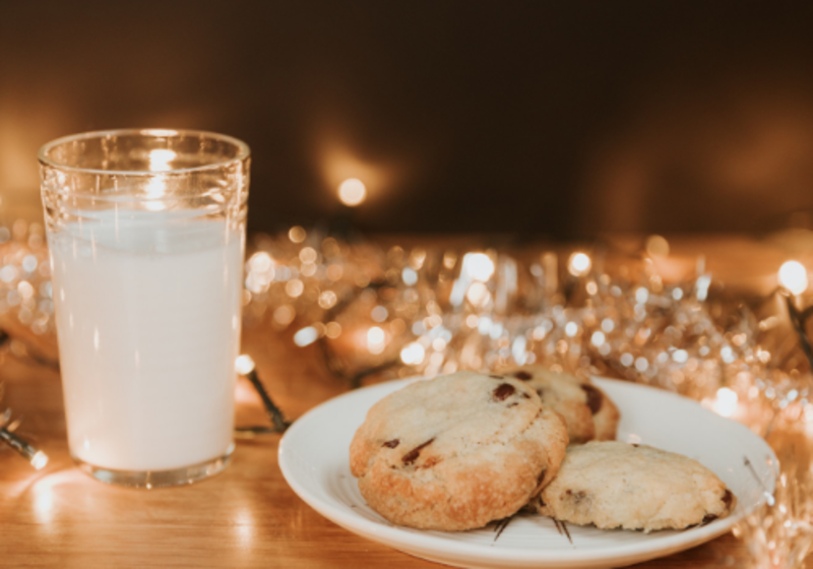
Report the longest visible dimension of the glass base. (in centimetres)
5.2
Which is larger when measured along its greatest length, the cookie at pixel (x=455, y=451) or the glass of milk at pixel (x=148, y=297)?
glass of milk
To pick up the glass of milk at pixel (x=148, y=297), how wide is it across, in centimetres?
6.6
